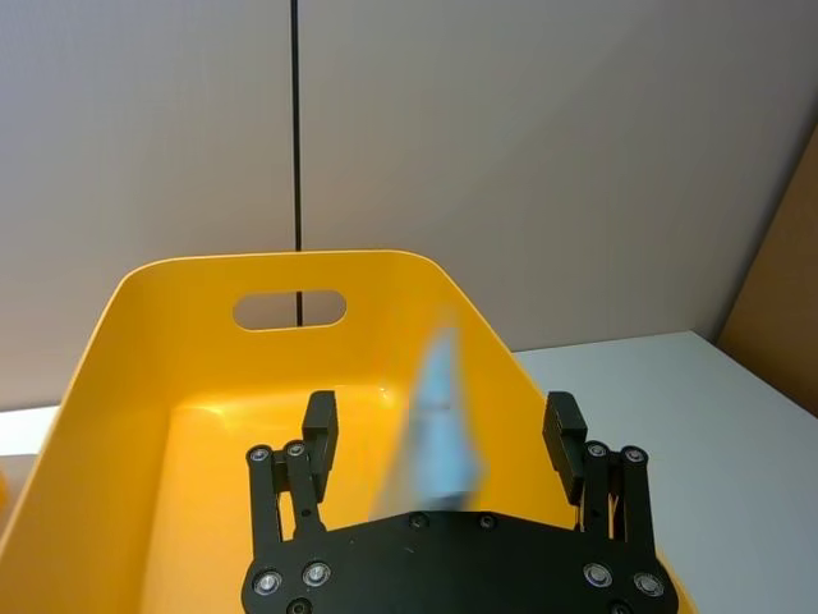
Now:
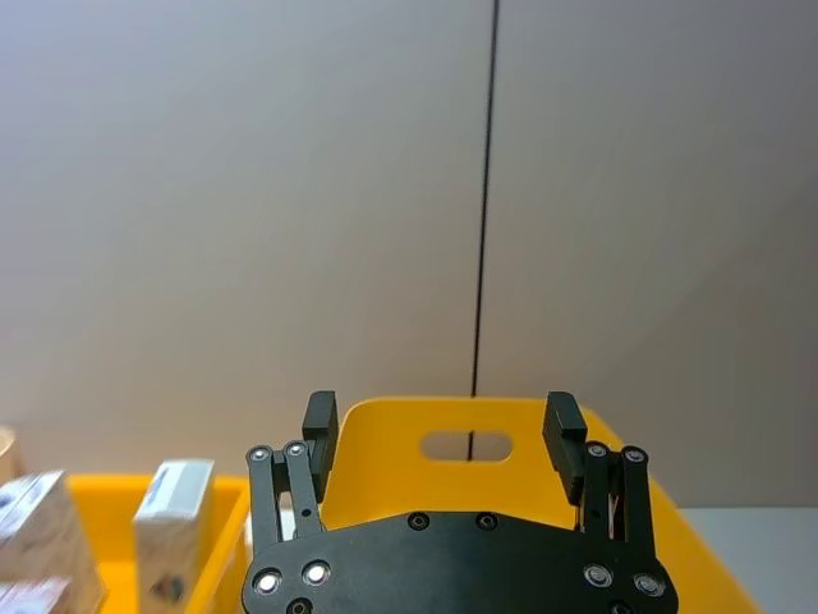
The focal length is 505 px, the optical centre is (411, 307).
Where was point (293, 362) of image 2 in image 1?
[34, 212]
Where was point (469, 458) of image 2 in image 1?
[299, 323]
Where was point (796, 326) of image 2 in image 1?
[645, 166]
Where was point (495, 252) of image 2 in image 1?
[316, 56]
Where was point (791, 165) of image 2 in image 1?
out of view
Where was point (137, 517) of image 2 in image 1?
out of view
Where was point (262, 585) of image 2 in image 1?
on the gripper
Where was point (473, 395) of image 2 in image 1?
[298, 246]
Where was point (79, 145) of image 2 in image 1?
out of view
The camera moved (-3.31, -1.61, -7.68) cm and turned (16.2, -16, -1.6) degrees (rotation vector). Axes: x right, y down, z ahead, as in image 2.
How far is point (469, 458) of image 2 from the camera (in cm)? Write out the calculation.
Same point in image 1: (299, 323)
Lens distortion: small
Corrected for the turn = (299, 323) rotated by (-16.2, 16, 1.6) degrees = (438, 469)
Disparity in x = 438 - 469 = -31 px
Pixels from centre = 438 - 411 = 27 px
Depth = (focal length * move right - pixels from centre * move ahead) / disparity = (505 * (-3.31) - 27 * (-7.68)) / (-31) = (-1671.55 - (-207.36)) / (-31) = -1464.19 / (-31) = 47.2 cm
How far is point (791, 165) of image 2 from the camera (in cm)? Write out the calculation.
Same point in image 1: out of view, so can't triangulate
Depth by eye: about 40.1 cm
